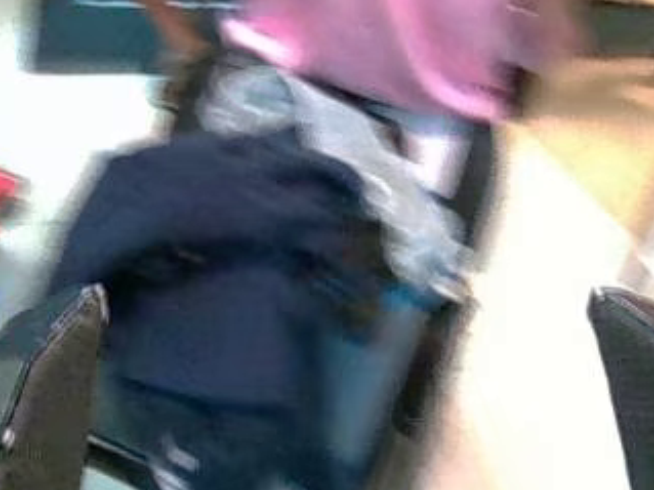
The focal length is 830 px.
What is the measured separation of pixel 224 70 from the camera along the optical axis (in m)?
0.833

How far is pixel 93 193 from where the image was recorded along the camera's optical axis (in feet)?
2.077

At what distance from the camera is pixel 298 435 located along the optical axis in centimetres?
57.0

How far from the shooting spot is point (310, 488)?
61.1 cm

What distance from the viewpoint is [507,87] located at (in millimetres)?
785

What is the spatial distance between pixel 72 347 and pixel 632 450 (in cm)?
6.8

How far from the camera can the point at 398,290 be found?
2.200 ft

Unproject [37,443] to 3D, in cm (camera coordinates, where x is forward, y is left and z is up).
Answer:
(8.2, 2.9, -2.0)

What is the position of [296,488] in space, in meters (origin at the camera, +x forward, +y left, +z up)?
(0.611, 0.023, -0.175)

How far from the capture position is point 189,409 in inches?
22.35

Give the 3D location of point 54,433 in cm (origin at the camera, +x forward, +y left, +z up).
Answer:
(8.7, 2.9, -2.0)

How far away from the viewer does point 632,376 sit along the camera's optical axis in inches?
4.07

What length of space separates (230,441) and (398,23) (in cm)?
39.3

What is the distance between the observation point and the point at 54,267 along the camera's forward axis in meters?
0.595
